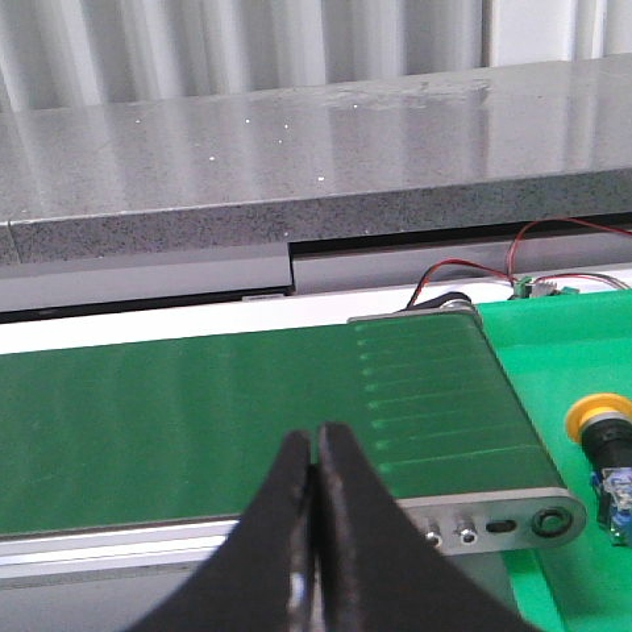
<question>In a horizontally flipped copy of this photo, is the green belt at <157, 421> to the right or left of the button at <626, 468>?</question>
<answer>Right.</answer>
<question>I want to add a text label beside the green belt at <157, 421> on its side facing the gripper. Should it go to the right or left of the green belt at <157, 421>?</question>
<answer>Right.</answer>
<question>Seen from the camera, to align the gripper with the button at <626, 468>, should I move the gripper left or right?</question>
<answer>Right.</answer>
